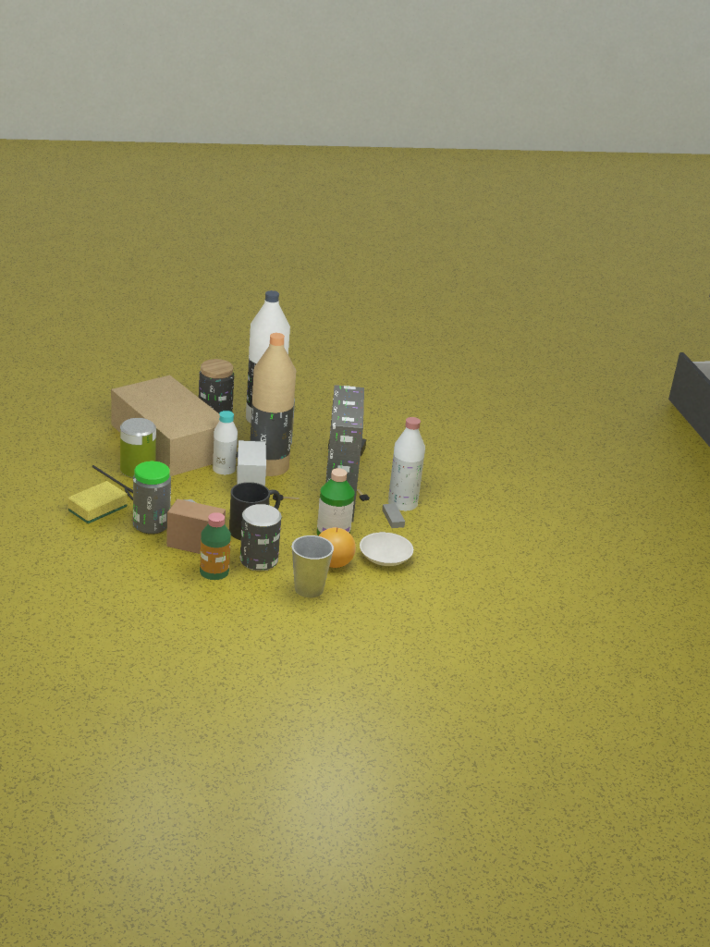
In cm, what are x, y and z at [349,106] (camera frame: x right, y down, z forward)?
(-1.9, -133.6, 481.5)

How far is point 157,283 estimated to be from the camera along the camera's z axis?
366.0cm

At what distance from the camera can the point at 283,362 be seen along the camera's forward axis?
2720 millimetres

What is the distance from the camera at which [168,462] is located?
278.3 cm

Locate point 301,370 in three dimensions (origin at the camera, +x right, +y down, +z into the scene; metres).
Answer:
(-0.132, -0.256, 3.281)

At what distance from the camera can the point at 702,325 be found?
374.8 centimetres

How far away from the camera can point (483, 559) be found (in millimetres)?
2634

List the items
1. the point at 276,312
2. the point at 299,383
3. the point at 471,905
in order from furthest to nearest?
the point at 299,383 > the point at 276,312 > the point at 471,905

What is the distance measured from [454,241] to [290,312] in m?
0.80

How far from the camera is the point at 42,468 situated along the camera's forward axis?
2.78 m

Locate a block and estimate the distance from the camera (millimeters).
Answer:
(188, 524), 2536 millimeters

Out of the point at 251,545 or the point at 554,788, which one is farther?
the point at 251,545

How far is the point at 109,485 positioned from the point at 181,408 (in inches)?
10.93

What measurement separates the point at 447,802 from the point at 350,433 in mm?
821

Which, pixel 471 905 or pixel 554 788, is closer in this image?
pixel 471 905

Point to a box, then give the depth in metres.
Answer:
[346, 434], 2.603 metres

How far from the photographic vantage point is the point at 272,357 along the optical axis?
8.906 feet

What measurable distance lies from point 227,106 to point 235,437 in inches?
90.50

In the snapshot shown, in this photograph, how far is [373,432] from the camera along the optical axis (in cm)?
304.2
